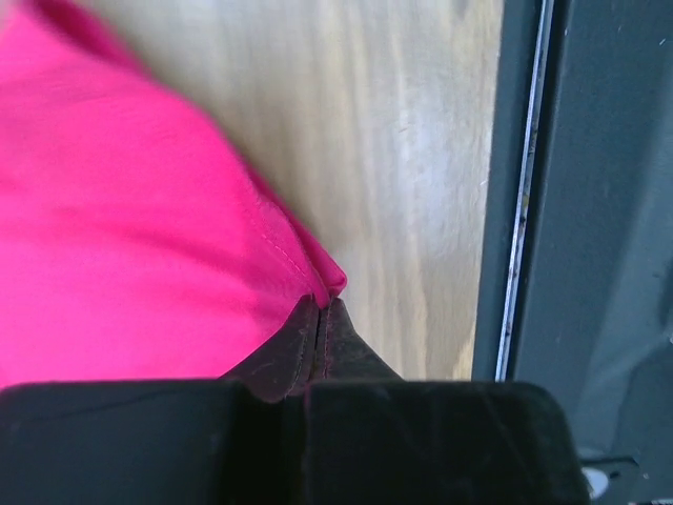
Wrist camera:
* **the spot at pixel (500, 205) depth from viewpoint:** 6.8in
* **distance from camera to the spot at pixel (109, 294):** 6.7in
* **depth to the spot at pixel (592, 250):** 7.1in
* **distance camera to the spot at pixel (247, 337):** 7.1in
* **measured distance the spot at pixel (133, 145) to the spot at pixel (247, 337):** 3.5in
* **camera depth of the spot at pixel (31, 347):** 7.1in
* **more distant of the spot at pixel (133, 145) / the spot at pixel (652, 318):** The spot at pixel (652, 318)
